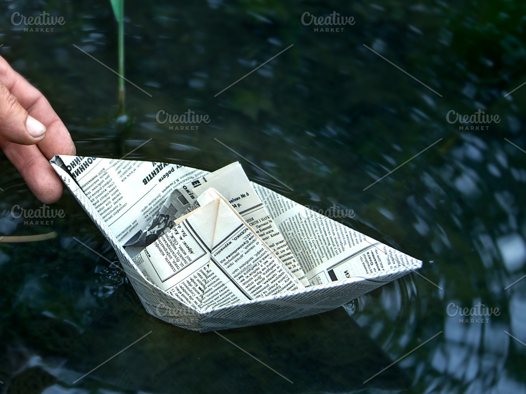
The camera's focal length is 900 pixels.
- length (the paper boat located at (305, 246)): 0.254 meters
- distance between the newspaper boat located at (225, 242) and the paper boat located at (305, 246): 0.065 meters
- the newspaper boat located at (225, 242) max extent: 0.250 meters
